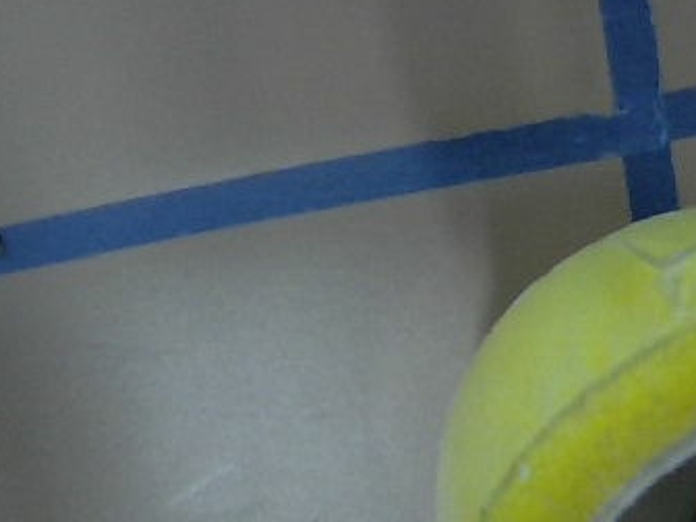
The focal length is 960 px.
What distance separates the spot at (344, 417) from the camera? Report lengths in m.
0.214

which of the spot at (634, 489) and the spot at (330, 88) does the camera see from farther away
spot at (330, 88)

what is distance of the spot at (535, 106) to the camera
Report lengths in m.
0.194

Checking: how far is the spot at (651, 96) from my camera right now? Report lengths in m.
0.190

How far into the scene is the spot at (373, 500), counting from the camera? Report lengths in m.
0.218

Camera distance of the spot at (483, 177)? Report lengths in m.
0.198

